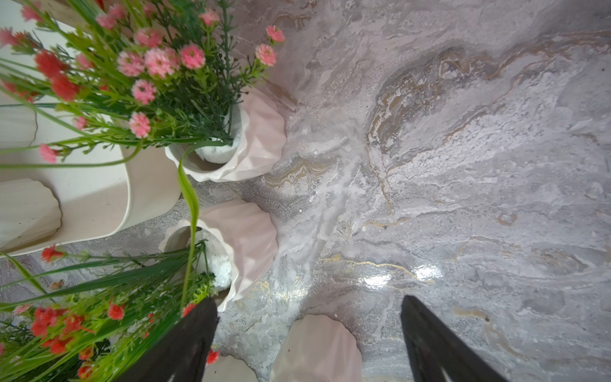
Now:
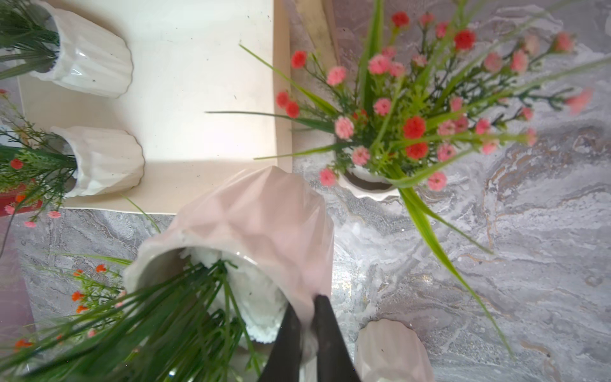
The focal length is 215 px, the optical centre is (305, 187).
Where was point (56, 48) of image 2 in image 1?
out of view
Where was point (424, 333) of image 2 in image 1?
[352, 321]
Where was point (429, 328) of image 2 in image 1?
[356, 315]
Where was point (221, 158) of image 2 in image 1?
[124, 181]
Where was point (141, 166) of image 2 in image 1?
[56, 207]
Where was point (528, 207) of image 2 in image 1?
[415, 152]
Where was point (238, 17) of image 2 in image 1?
hidden
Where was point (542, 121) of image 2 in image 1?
[401, 57]
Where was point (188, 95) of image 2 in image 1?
hidden
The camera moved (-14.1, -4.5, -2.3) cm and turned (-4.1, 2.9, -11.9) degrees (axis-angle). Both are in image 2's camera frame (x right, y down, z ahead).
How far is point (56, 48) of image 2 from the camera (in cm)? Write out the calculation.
Match in image 1: out of view, so can't triangulate
Estimated depth ≈ 26.5 cm
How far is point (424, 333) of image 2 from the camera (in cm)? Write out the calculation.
Match in image 1: (352, 321)
Lens distortion: small, but non-square pixels can throw off triangulation
Estimated depth ≈ 27.6 cm
